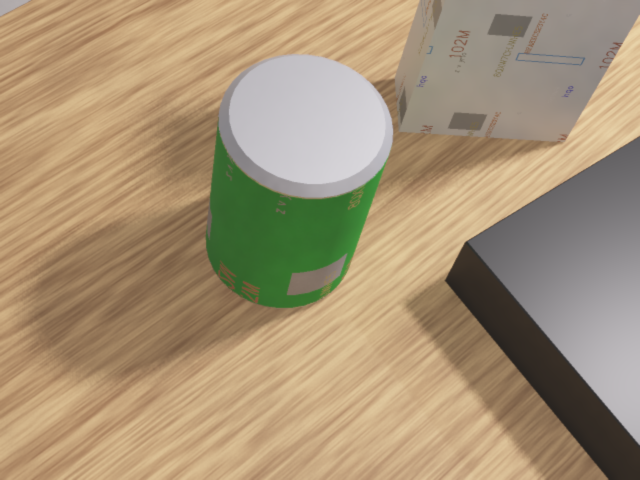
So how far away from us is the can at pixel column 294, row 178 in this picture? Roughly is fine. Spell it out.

forty-four centimetres

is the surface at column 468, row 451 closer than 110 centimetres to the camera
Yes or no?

yes

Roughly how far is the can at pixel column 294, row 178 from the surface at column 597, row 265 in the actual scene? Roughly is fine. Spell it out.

seventeen centimetres

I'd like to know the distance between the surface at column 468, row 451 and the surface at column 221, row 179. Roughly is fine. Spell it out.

seventeen centimetres

